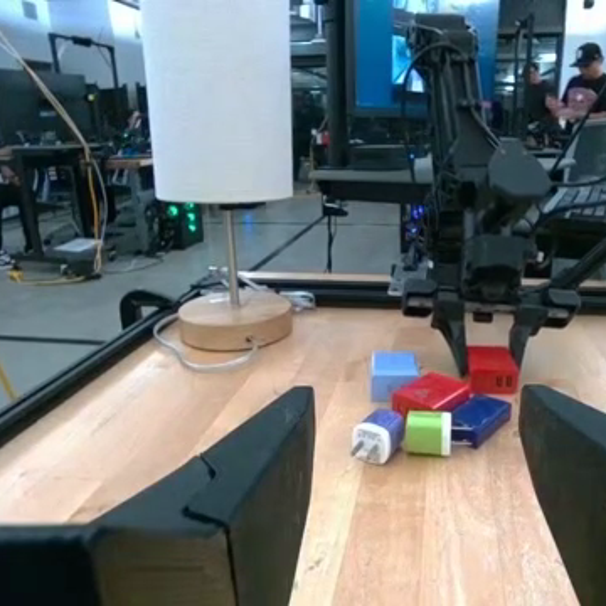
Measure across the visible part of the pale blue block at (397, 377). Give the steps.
Physical size ≈ 4.3 cm
Edges: (371, 377), (418, 377)
Size in pixels = 418 - 371 = 47 px
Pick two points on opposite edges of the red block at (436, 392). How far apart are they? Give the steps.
Physical size ≈ 6.8 cm
Edges: (392, 396), (469, 390)
Size in pixels = √((469 - 392)² + (396 - 390)²) = 77 px
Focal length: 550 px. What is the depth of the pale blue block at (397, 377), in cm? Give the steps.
Depth = focal length × physical size / size in pixels = 550 × 4.3 / 47 = 50.3 cm
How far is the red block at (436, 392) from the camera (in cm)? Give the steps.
Depth = focal length × physical size / size in pixels = 550 × 6.8 / 77 = 48.6 cm
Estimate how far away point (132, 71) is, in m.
5.29
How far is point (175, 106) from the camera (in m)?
0.55
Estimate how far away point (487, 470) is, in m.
0.41
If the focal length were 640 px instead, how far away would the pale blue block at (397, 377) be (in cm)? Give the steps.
Depth = focal length × physical size / size in pixels = 640 × 4.3 / 47 = 58.6 cm
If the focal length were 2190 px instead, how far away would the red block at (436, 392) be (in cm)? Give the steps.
Depth = focal length × physical size / size in pixels = 2190 × 6.8 / 77 = 193.4 cm
